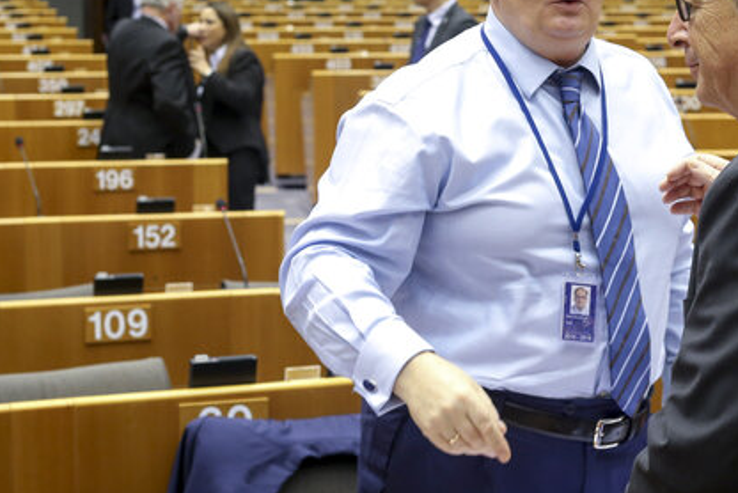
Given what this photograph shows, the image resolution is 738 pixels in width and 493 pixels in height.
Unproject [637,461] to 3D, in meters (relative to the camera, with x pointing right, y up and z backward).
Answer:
(0.24, -0.19, -1.33)

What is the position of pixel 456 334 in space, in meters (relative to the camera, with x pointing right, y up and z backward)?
(0.11, -0.11, -1.80)

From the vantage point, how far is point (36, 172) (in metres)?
5.96

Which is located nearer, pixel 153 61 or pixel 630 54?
pixel 630 54

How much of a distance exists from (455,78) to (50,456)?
4.92ft

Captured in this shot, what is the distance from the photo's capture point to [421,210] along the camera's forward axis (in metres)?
1.78

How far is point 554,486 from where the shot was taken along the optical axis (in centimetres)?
178

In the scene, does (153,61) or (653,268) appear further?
(153,61)

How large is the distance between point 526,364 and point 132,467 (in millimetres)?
1475

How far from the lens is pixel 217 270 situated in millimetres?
5094

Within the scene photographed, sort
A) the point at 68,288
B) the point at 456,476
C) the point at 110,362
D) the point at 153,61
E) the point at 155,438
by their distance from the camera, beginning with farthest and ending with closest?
the point at 153,61, the point at 68,288, the point at 110,362, the point at 155,438, the point at 456,476

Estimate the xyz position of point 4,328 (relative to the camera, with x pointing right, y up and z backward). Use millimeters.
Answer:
(-934, -212, -3930)

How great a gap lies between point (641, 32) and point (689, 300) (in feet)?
35.7

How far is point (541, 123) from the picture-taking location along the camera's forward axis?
1.85 meters

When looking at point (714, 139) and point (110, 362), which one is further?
point (714, 139)

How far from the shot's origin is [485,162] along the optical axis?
5.87ft

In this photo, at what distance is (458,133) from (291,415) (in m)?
1.50

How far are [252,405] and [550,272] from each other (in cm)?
145

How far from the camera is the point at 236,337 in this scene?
13.5 feet

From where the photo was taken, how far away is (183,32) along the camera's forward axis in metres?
7.04

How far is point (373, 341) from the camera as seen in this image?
1.59 meters

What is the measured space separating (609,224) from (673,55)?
8.53 metres

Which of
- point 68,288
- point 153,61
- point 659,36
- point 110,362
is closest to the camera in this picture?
point 110,362
